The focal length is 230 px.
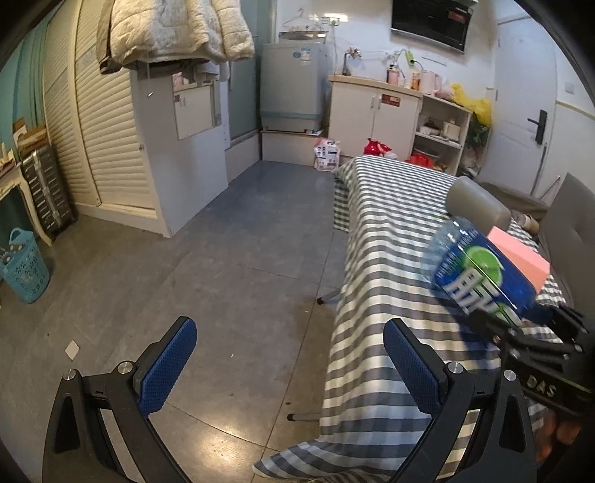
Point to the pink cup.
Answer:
(517, 256)

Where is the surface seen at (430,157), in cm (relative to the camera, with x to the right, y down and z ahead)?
(120.9, -82.7, 155.6)

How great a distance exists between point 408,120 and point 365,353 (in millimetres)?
1892

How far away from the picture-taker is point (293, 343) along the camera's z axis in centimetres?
67.6

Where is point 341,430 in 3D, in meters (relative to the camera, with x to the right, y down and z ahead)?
(0.038, 0.127, 0.126)

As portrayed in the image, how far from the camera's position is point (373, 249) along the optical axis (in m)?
0.230

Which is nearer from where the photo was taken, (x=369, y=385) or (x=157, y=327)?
(x=369, y=385)

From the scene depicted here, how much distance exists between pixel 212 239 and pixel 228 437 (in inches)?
33.16

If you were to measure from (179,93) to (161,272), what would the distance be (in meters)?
0.842

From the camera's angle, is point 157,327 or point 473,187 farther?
point 157,327

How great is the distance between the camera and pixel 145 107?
64.0cm

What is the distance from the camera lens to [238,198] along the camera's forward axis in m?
1.358

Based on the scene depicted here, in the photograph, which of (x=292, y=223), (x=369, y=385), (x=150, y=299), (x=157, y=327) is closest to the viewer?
(x=369, y=385)

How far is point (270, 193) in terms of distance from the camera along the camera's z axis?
140.9cm

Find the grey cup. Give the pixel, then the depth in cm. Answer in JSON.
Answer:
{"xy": [479, 204], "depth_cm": 23.0}

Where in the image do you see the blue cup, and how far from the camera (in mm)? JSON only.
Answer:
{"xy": [479, 275], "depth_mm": 127}

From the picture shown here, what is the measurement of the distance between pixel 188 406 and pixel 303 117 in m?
1.905

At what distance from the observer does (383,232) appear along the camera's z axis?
0.251 meters

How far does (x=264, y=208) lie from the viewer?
4.162 feet

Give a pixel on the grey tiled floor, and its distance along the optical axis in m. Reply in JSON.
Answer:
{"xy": [208, 282], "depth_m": 0.847}

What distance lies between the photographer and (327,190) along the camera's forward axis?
1.476m
